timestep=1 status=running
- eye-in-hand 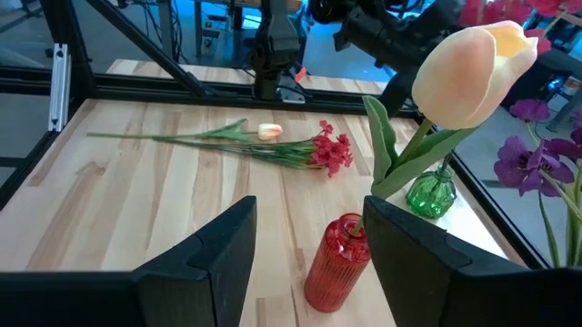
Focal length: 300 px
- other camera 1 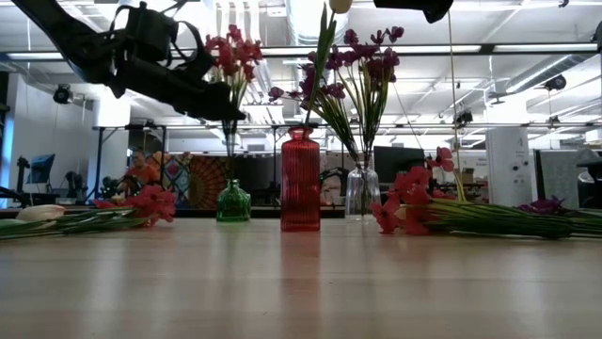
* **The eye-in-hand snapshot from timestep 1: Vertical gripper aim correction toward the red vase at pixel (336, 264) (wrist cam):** down
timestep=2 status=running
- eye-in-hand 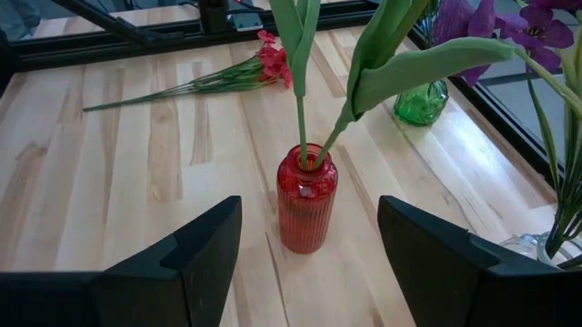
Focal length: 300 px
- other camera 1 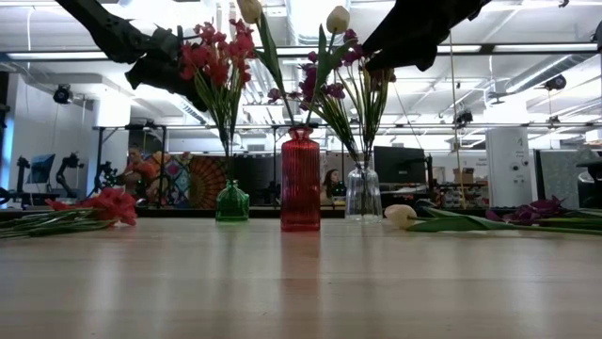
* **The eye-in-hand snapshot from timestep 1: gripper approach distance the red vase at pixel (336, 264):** 135 mm
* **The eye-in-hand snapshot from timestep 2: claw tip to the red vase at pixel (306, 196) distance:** 127 mm
